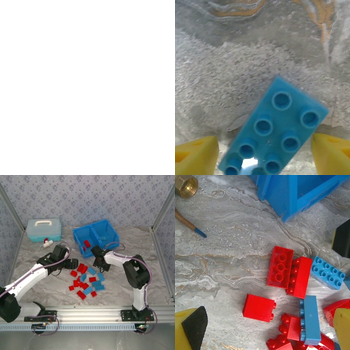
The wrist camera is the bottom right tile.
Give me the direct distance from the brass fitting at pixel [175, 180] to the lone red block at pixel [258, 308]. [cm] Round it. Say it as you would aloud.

Twenty-two centimetres.

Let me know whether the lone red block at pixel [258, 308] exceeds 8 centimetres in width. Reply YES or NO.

NO.

